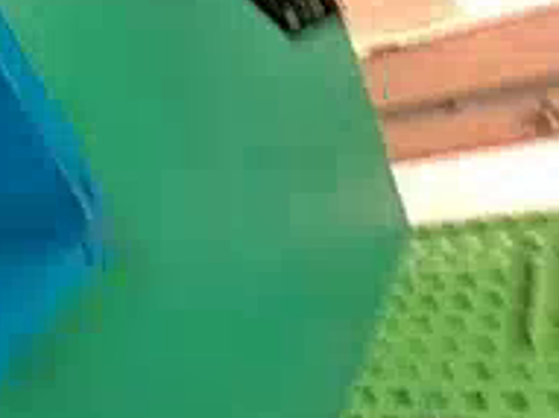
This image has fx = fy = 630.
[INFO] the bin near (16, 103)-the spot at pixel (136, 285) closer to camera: The bin near (16, 103)
